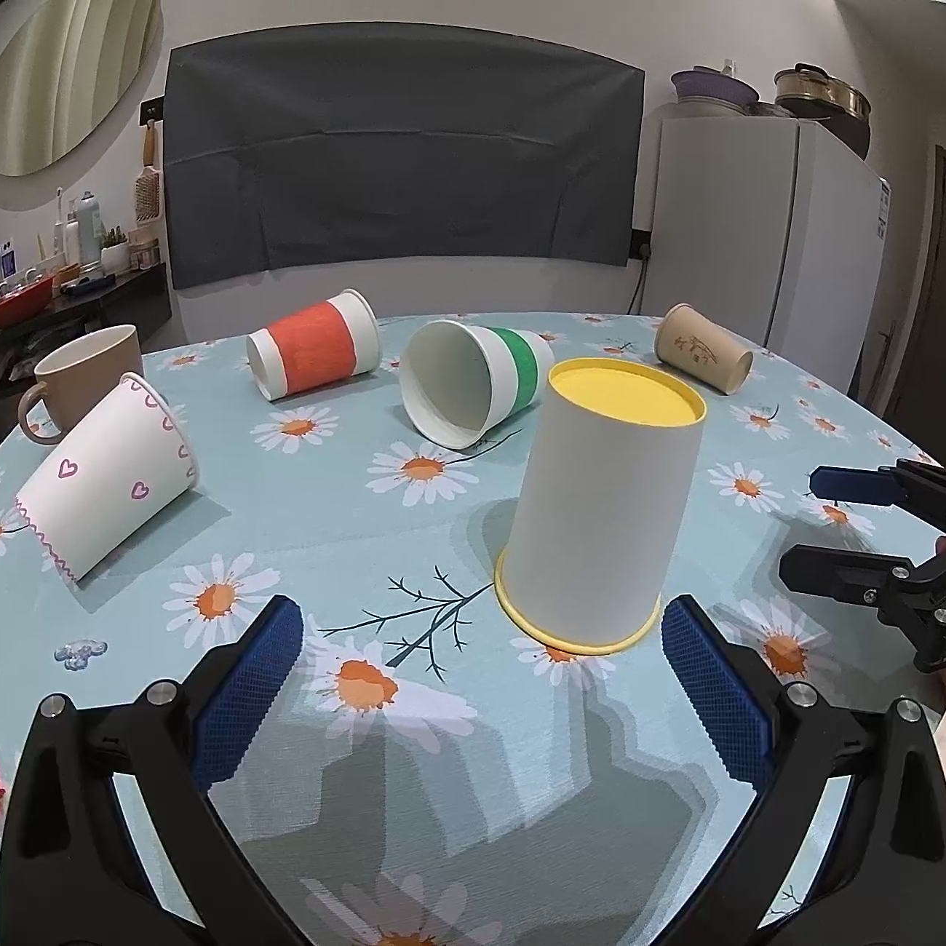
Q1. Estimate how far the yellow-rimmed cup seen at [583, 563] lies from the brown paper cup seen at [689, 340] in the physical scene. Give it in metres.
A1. 0.337

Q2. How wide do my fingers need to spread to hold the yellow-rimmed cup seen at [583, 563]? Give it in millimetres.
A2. 56

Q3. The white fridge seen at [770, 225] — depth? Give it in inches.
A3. 27.4

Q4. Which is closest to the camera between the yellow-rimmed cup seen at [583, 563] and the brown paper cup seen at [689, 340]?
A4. yellow-rimmed cup

